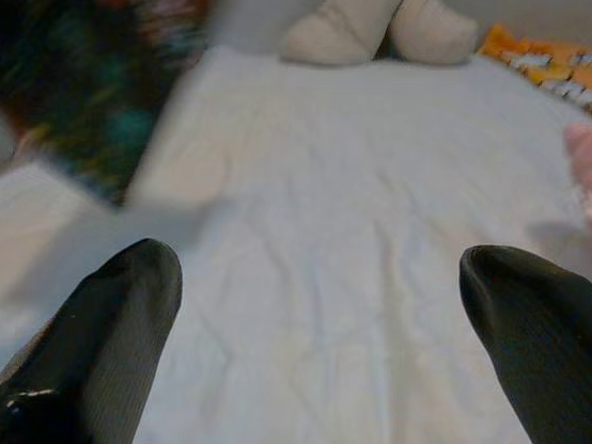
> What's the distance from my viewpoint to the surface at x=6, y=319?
12.3 inches
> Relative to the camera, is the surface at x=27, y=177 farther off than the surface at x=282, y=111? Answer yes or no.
no
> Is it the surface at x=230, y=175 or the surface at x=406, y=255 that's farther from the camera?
the surface at x=230, y=175
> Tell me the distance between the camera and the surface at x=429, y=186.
21.3 inches
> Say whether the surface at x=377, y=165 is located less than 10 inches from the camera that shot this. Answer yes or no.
no
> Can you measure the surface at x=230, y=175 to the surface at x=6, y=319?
11.8 inches
